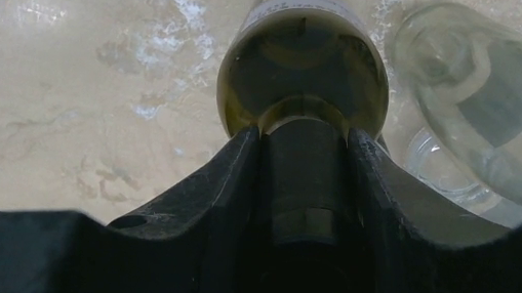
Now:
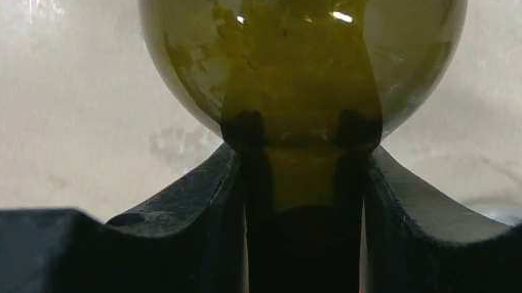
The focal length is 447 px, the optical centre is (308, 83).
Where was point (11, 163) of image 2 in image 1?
[9, 100]
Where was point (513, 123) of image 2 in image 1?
hidden
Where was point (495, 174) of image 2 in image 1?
hidden
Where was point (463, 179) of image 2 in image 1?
hidden
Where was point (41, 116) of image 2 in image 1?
[23, 67]
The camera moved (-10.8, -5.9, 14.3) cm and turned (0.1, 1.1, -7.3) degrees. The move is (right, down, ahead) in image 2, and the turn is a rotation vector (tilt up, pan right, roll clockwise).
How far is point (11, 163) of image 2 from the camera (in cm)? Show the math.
Match in image 1: (9, 100)
Lens distortion: small
With the camera's turn undone = (9, 100) rotated by (-0.1, -1.1, 7.3) degrees = (-3, 62)
Shift in y = 62 - 163 = -101 px
Pixels from centre = 62 - 83 = -21 px
Depth = (focal length × move down - pixels from centre × move ahead) / shift = (447 × (-5.9) - (-21) × 14.3) / (-101) = (-2637.3 - (-300.3)) / (-101) = -2337 / (-101) = 23.1 cm
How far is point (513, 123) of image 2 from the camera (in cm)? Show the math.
Match in image 1: hidden, so can't triangulate
Depth ≈ 22.6 cm
